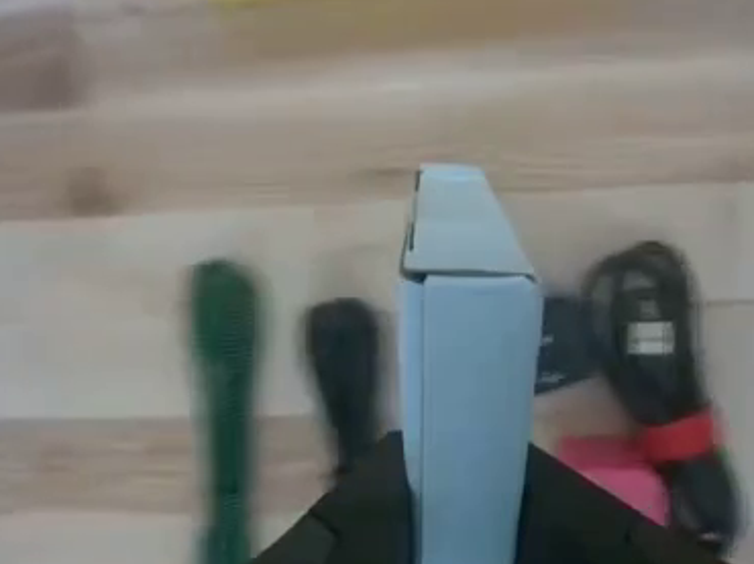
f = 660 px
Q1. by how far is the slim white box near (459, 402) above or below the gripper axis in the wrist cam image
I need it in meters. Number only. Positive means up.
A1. 0.022

